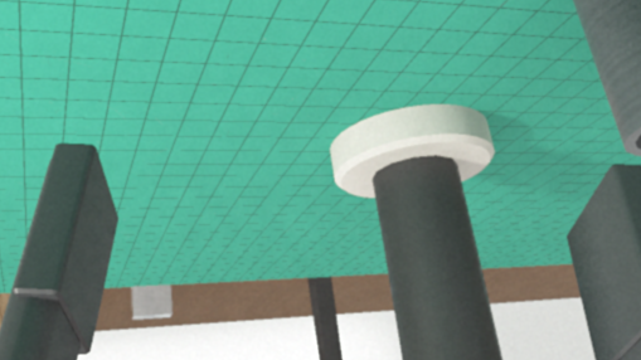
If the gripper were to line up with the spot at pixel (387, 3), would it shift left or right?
right

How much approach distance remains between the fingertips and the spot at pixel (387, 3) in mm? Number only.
142

